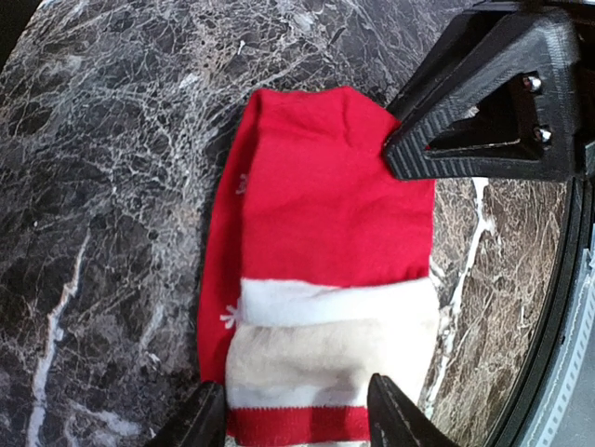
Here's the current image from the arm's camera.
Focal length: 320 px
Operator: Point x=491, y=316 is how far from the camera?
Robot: 15 cm
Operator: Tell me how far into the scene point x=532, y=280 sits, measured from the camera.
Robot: 18 cm
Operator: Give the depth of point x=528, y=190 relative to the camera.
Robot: 19 cm
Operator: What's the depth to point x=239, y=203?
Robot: 10 cm
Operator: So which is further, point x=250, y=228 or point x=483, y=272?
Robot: point x=483, y=272
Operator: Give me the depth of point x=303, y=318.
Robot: 10 cm
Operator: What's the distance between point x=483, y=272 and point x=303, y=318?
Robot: 12 cm
